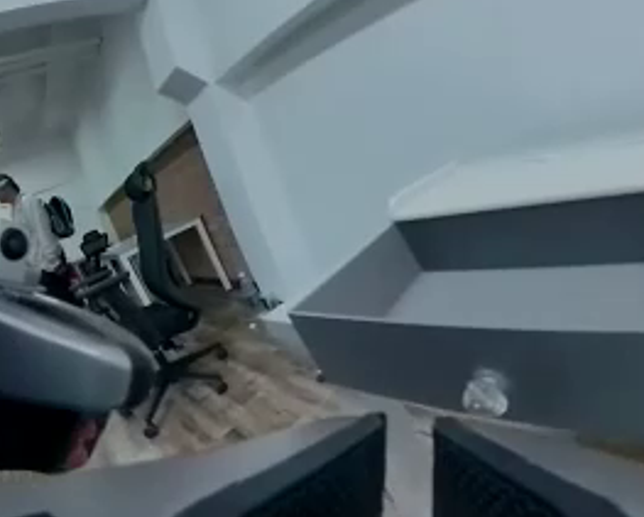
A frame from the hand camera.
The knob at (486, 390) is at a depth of 13.7 centimetres.
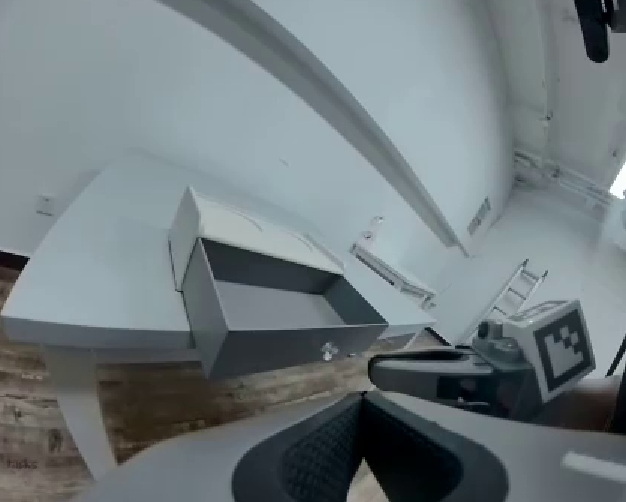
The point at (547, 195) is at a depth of 242.1 centimetres.
